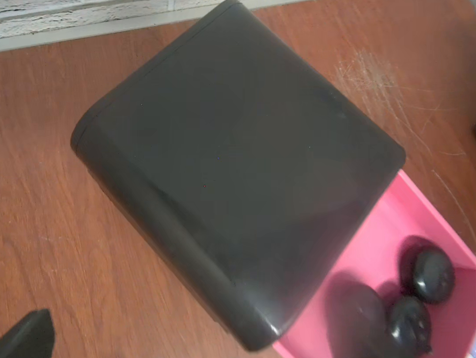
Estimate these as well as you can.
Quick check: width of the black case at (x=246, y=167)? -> 191 mm
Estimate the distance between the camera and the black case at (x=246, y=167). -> 215 mm
